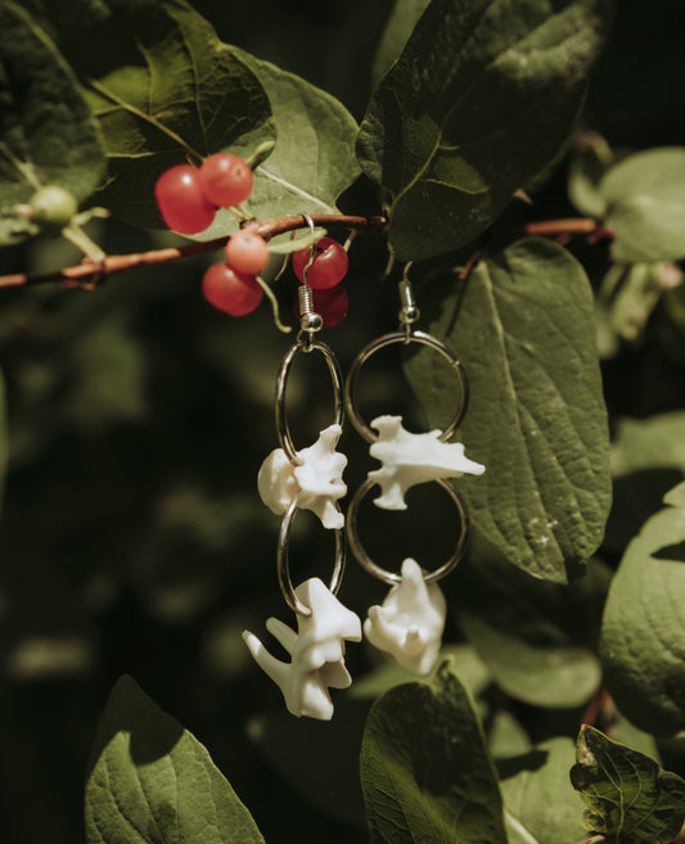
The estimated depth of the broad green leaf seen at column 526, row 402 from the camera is 9.4 in.
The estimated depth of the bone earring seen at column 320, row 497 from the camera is 8.7 in.
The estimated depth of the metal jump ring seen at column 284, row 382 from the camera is 8.9 in.
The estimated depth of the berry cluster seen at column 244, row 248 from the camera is 8.4 in.
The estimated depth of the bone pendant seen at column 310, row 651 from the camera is 8.4 in.
